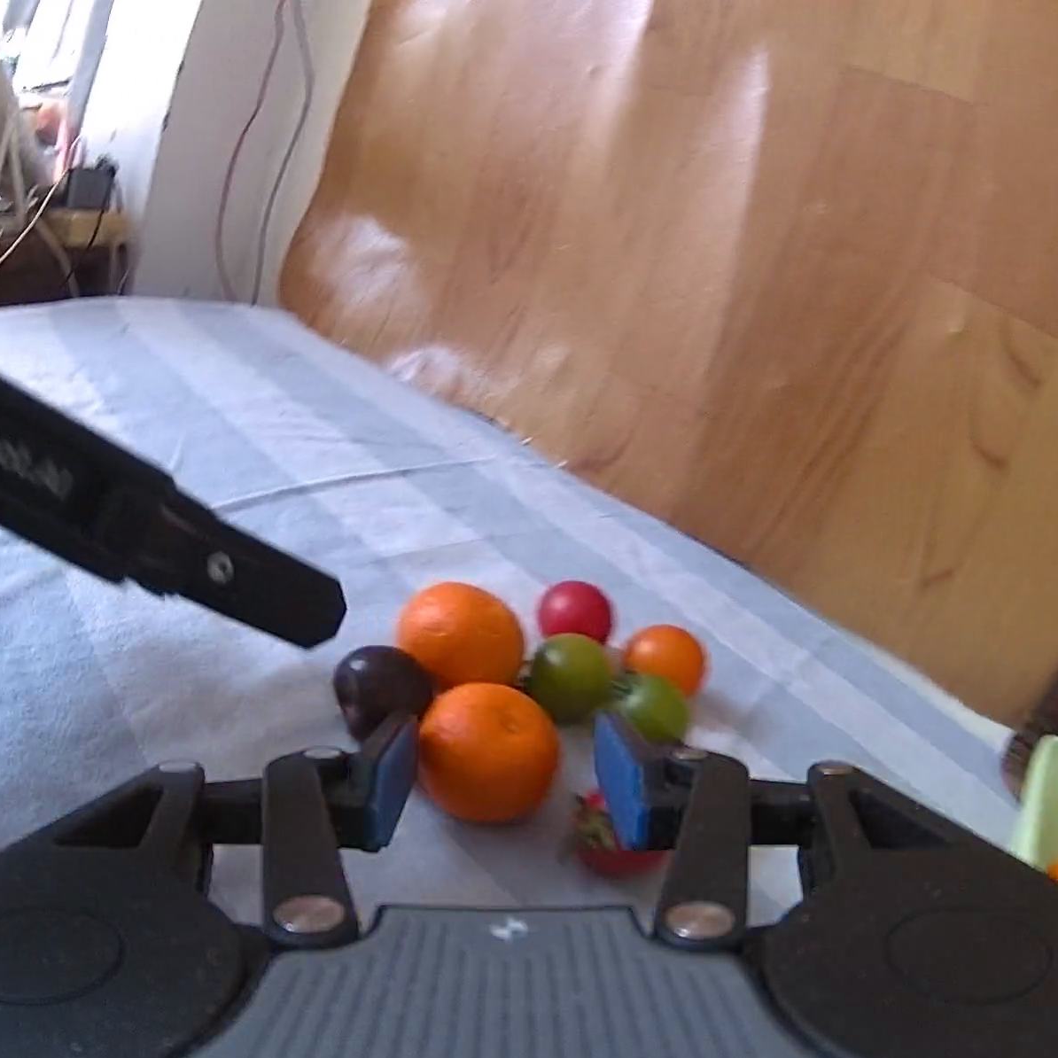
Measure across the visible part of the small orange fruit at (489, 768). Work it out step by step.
Actual span: about 3.6 cm
Edge pixels: (488, 822), (491, 683)
Span in pixels = sqrt((491 - 488)^2 + (822 - 683)^2) = 139 px
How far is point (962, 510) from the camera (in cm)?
31.3
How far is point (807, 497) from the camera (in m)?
0.376
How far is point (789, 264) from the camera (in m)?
0.347
